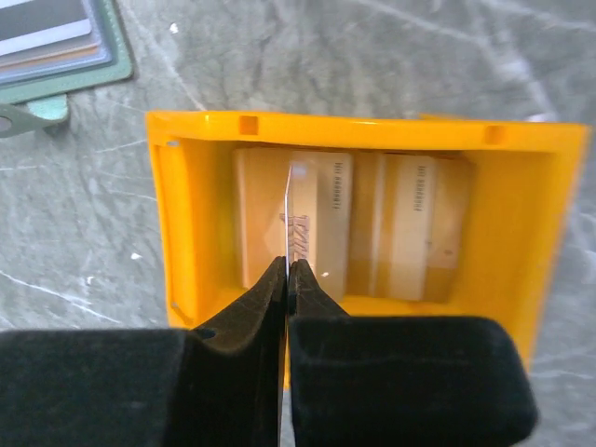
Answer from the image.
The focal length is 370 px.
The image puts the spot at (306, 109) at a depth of 8.0 inches.
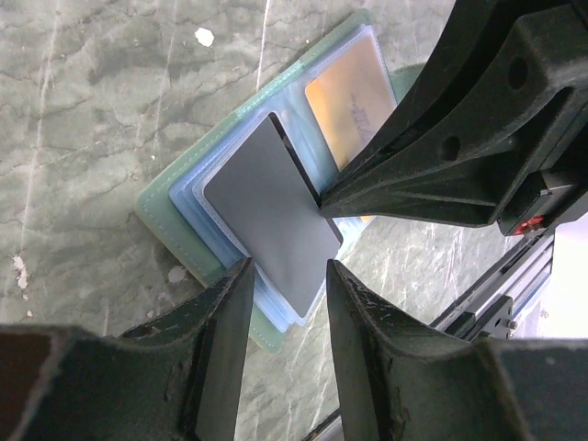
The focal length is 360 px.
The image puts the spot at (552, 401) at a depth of 1.3 inches.
